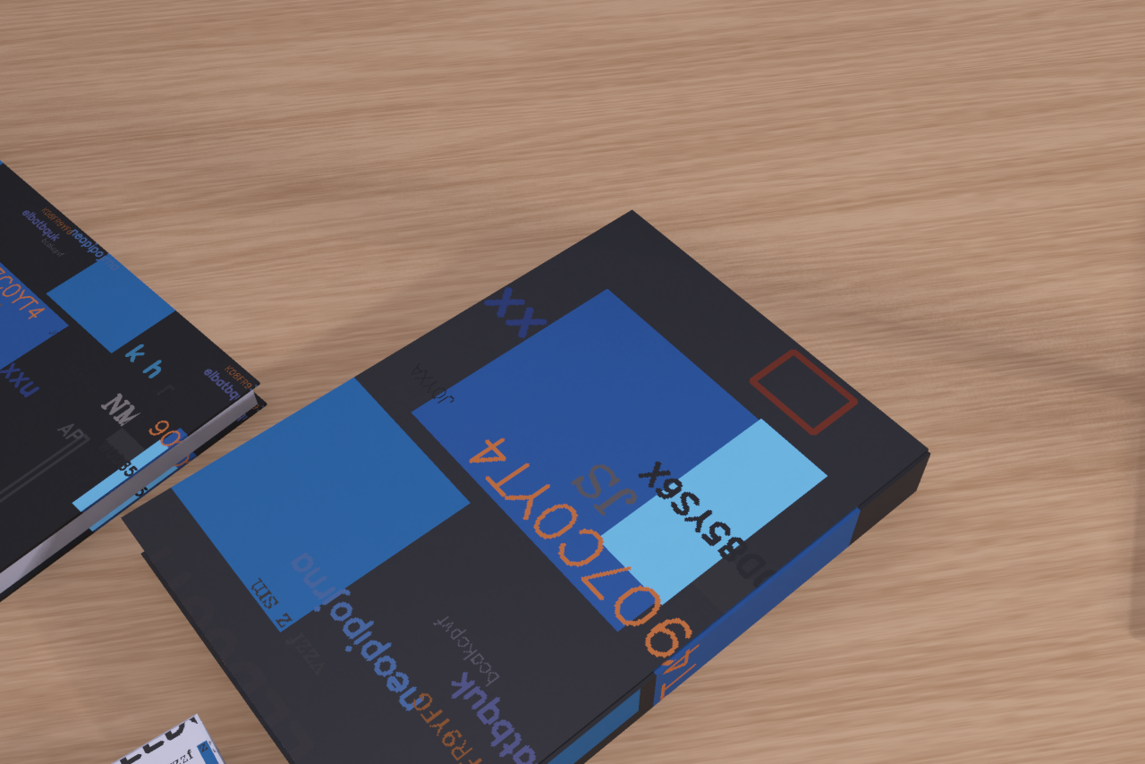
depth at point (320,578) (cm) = 30
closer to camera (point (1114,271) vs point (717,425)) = point (717,425)
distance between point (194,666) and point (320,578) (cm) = 4
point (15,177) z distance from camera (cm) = 40
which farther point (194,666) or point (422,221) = point (422,221)
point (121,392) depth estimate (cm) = 34
